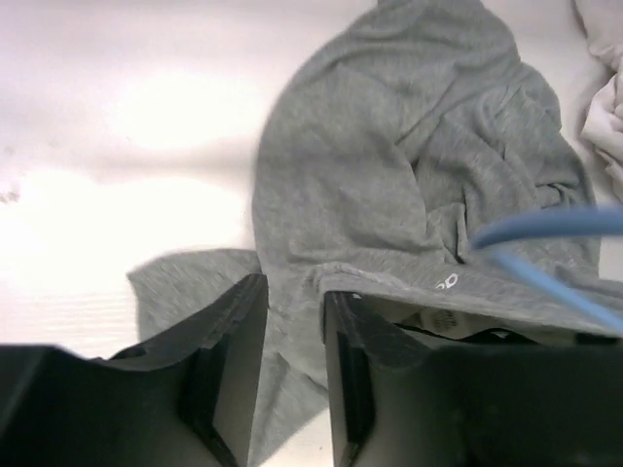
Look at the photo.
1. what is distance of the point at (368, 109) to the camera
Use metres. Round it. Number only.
0.33
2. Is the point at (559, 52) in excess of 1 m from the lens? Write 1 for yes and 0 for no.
0
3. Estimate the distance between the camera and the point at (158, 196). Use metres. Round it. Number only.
0.31
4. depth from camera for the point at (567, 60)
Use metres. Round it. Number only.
0.42
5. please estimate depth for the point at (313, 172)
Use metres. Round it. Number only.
0.32
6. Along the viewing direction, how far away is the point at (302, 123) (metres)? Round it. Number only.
0.33
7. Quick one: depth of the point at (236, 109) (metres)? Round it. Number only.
0.33
